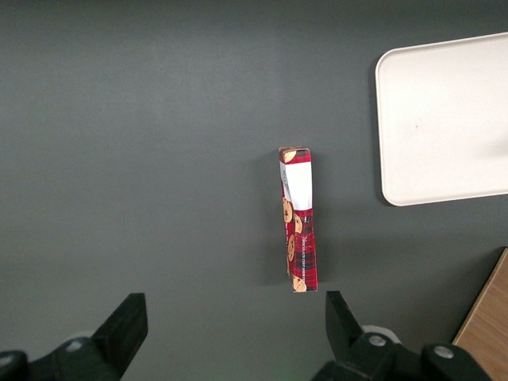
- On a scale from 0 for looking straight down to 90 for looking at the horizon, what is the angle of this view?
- 11°
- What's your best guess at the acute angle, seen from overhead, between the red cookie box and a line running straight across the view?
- 85°
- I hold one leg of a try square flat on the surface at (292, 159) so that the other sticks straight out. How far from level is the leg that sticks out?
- 81°
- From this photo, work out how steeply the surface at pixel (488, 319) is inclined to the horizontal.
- 38°
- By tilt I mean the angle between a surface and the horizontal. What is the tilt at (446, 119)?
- 0°
